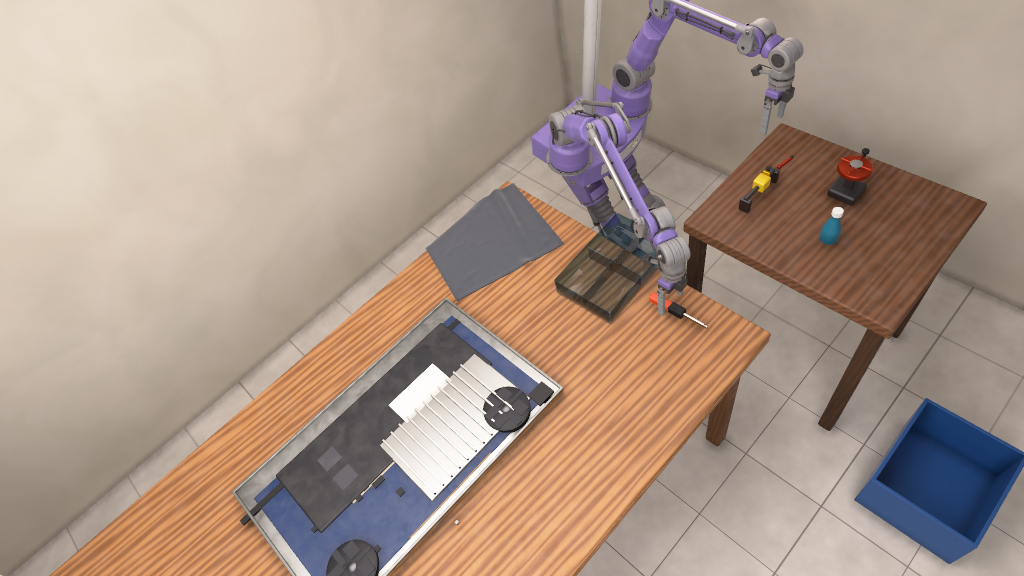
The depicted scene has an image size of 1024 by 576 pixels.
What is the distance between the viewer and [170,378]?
2.710 m

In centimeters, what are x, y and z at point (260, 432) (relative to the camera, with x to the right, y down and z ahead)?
(-77.3, 44.4, 192.6)

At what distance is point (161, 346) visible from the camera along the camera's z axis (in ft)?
8.528

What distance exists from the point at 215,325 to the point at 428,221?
46.87 inches

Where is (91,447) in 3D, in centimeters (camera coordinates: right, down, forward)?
(-174.5, 66.2, 260.1)

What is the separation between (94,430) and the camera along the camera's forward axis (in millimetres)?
2572

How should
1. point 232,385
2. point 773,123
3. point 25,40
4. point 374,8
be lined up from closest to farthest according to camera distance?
point 25,40 → point 374,8 → point 773,123 → point 232,385

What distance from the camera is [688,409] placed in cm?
172.8

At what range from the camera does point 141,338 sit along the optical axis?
2515 millimetres

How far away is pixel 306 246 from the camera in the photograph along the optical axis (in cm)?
288.2

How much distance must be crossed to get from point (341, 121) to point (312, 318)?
3.331 feet

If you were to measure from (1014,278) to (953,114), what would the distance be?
75.5 centimetres

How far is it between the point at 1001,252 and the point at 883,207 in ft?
2.716

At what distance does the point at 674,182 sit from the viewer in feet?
10.664

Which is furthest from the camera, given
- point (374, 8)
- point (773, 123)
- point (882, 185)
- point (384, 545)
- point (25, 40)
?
point (773, 123)

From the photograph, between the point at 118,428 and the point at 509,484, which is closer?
the point at 509,484

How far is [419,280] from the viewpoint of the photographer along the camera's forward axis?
216.8cm

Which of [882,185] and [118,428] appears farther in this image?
[118,428]

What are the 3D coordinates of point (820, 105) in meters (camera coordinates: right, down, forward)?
(1.257, -0.744, 2.553)

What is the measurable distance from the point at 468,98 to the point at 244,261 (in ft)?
4.377

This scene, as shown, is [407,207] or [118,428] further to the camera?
[407,207]

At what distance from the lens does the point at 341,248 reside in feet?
9.982

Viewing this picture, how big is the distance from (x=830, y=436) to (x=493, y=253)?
145.1 centimetres
